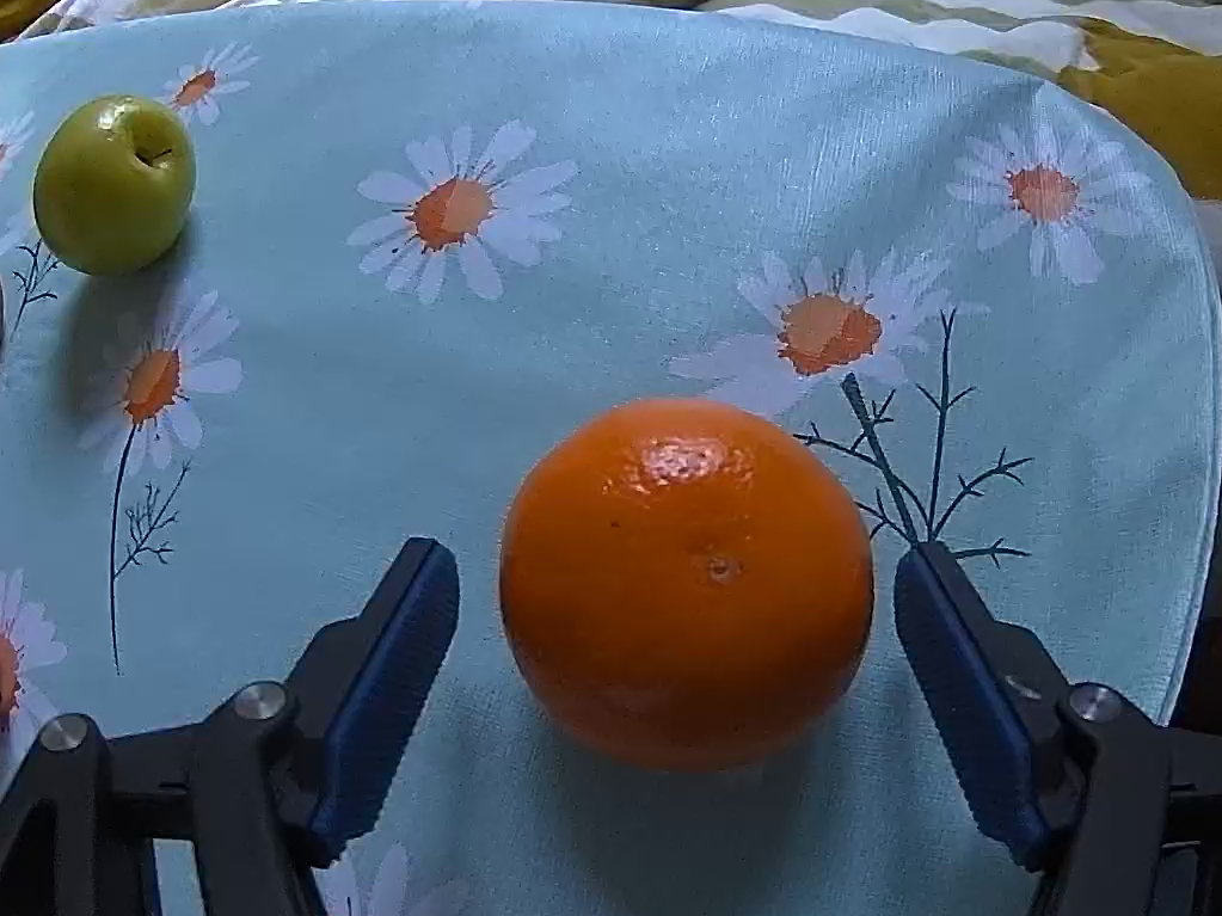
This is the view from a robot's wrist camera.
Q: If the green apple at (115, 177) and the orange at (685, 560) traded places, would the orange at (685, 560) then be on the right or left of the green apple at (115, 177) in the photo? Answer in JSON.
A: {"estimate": "left"}
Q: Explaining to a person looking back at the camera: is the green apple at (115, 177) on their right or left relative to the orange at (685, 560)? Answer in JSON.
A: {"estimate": "right"}
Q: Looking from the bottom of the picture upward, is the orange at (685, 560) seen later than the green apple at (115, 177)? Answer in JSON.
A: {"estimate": "no"}
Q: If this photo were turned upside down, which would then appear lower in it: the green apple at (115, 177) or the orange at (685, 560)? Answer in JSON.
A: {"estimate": "the green apple"}
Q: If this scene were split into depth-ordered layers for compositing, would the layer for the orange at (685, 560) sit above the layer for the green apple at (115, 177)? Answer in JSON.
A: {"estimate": "yes"}
